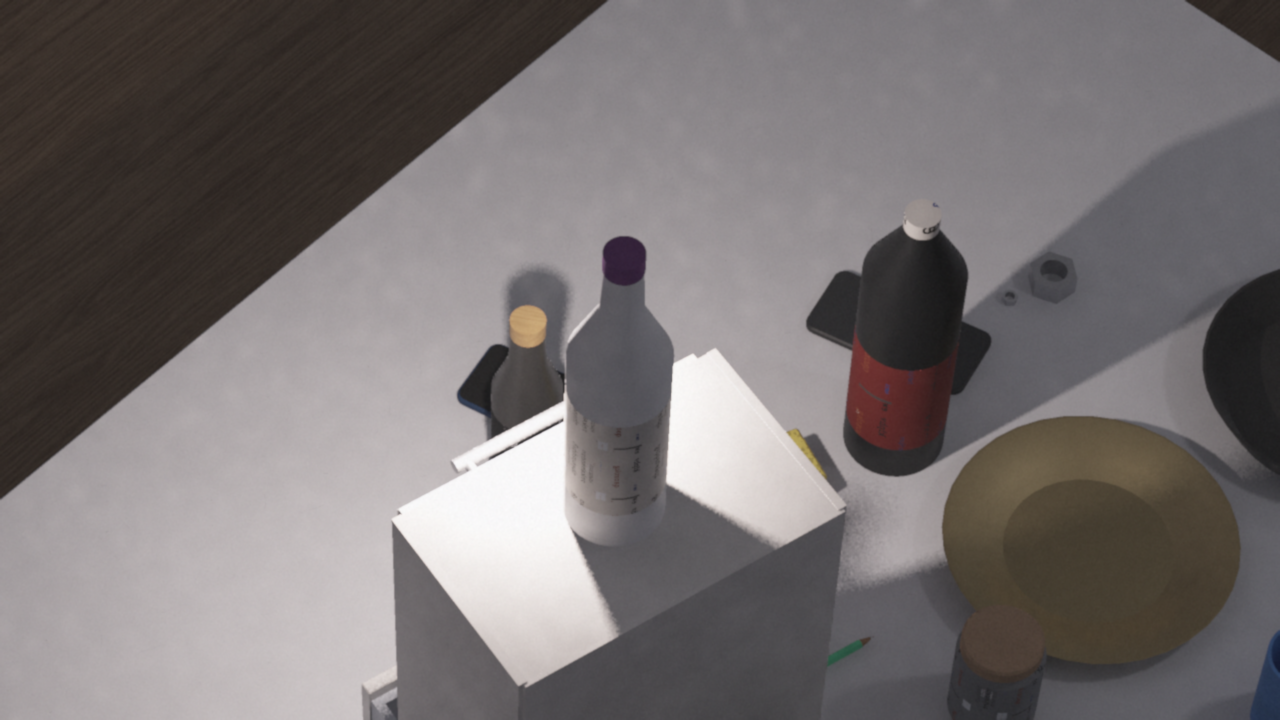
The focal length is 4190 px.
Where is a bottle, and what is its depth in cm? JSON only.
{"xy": [905, 346], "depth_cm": 346.8}
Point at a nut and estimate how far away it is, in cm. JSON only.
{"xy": [1050, 287], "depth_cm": 372.2}
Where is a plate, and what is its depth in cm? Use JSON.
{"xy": [1093, 537], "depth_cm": 358.4}
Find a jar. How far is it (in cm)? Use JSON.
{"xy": [997, 666], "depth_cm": 338.4}
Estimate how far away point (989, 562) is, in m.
3.560
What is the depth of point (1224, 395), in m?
3.671
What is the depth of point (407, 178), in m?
3.800
